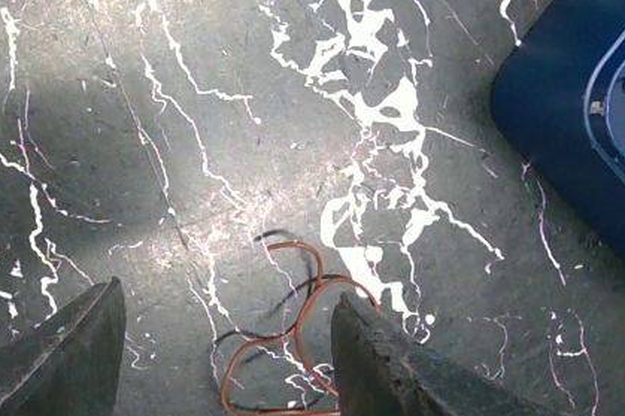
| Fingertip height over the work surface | 10.3 cm |
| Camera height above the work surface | 24.1 cm |
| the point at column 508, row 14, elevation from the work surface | 0.0 cm |
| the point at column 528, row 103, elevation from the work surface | 2.5 cm |
